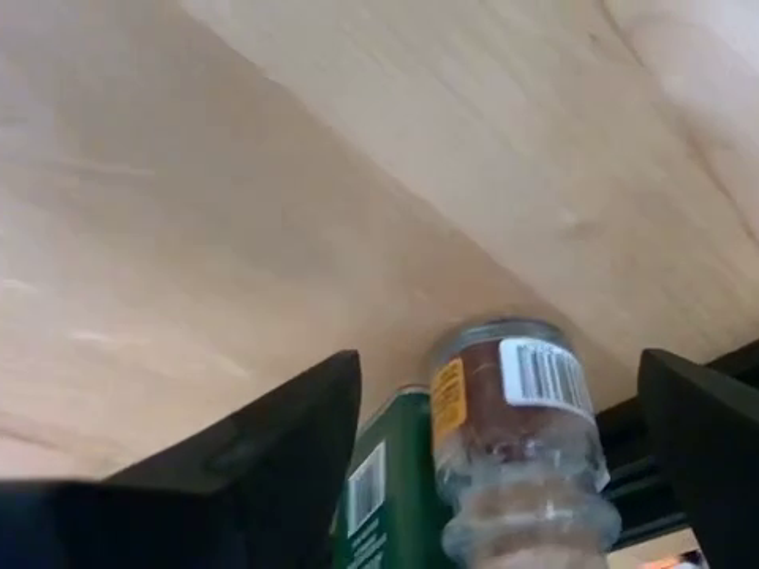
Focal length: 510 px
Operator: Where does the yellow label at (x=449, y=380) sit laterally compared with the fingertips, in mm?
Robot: 12mm to the left
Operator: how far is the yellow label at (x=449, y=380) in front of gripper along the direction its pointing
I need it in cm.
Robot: Roughly 1.5cm
